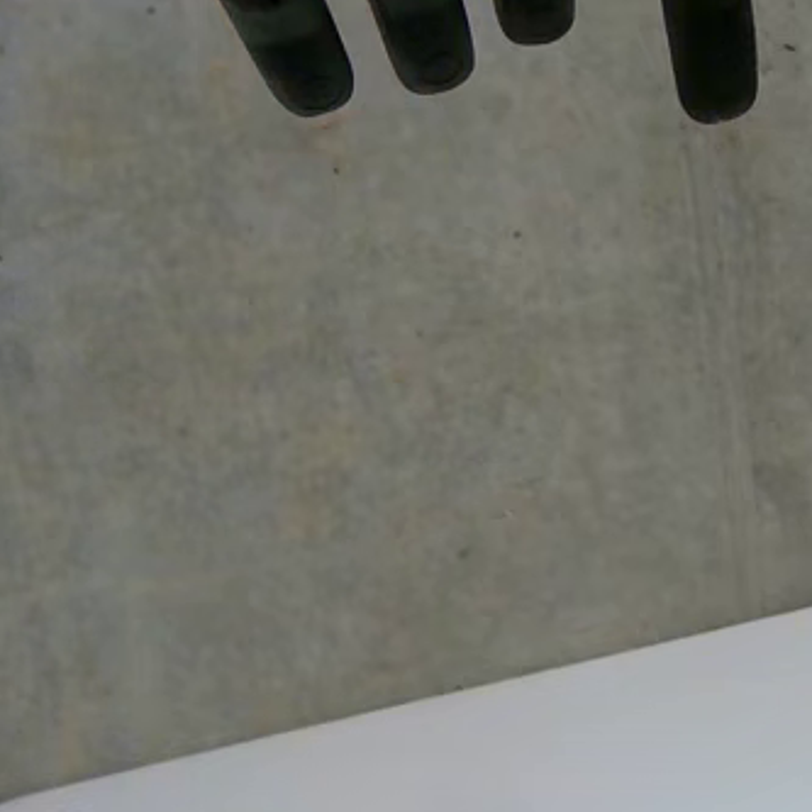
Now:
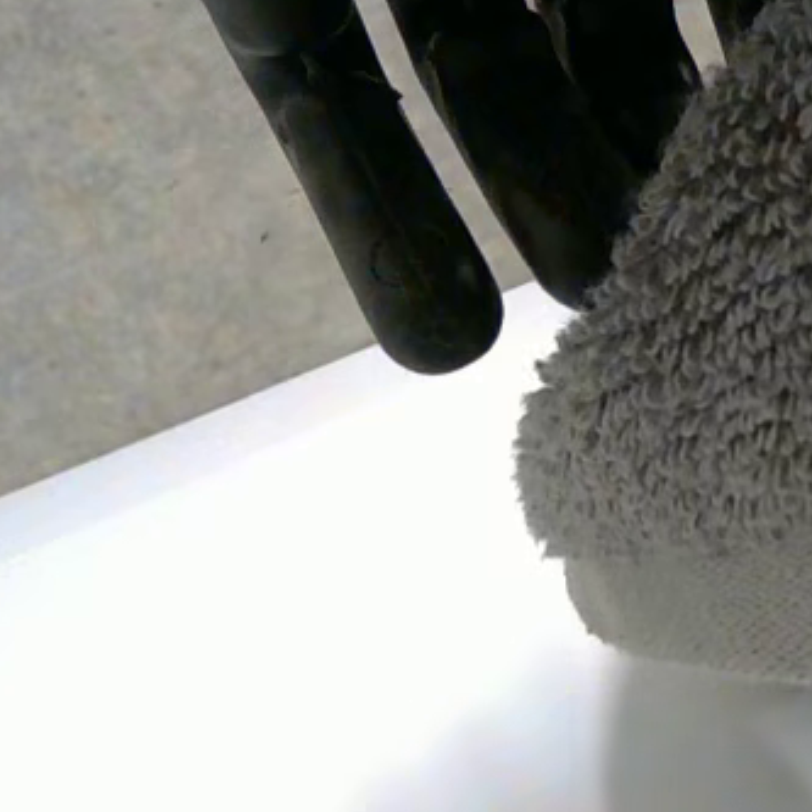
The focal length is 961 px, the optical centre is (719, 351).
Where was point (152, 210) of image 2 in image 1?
[366, 517]
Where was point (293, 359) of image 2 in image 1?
[457, 675]
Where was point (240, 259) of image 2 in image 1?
[432, 572]
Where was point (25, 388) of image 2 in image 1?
[211, 663]
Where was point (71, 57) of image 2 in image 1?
[335, 372]
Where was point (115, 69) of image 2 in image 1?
[369, 387]
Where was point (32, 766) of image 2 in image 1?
out of view
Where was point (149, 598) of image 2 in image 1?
out of view
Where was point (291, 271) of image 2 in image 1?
[476, 590]
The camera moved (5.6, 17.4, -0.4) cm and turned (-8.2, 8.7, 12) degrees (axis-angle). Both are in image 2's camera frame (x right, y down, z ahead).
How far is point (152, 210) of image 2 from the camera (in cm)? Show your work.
In image 1: (366, 517)
Lens distortion: small
With the camera's turn undone = (366, 517) rotated by (8.2, -8.7, -12) degrees = (231, 473)
Parallax in y = 473 - 210 = 263 px
Pixels from centre = 473 - 351 = 122 px
Depth = (focal length * move down - pixels from centre * move ahead) / parallax = (961 * 17.4 - 122 * (-0.4)) / 263 = (16721.4 - (-48.8)) / 263 = 16770.2 / 263 = 63.8 cm
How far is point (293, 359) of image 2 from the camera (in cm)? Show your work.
In image 1: (457, 675)
Lens distortion: small
With the camera's turn undone = (457, 675) rotated by (8.2, -8.7, -12) degrees = (369, 603)
Parallax in y = 603 - 359 = 244 px
Pixels from centre = 603 - 351 = 252 px
Depth = (focal length * move down - pixels from centre * move ahead) / parallax = (961 * 17.4 - 252 * (-0.4)) / 244 = (16721.4 - (-100.8)) / 244 = 16822.2 / 244 = 68.9 cm
